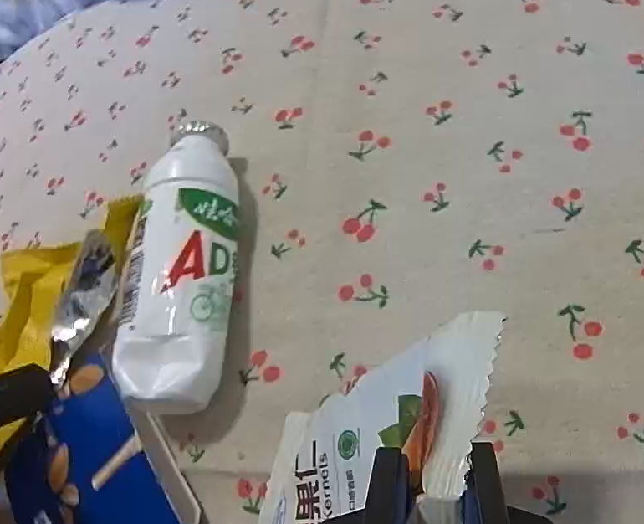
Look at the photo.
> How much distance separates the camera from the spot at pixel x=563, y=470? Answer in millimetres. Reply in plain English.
Along the camera's viewing axis, the spot at pixel x=563, y=470 is 165mm out.
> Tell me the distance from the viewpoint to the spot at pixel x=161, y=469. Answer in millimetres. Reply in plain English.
The depth of the spot at pixel x=161, y=469 is 200mm.
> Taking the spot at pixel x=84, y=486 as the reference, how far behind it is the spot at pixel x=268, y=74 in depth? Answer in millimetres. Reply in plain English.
Relative to the camera, the spot at pixel x=268, y=74 is deeper than the spot at pixel x=84, y=486 by 87mm.
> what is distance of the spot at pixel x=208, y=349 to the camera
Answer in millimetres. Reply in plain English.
The spot at pixel x=208, y=349 is at a depth of 210mm.
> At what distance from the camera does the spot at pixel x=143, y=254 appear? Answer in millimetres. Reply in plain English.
Measured from the camera, the spot at pixel x=143, y=254 is 226mm away.
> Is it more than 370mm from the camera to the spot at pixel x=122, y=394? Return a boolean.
False
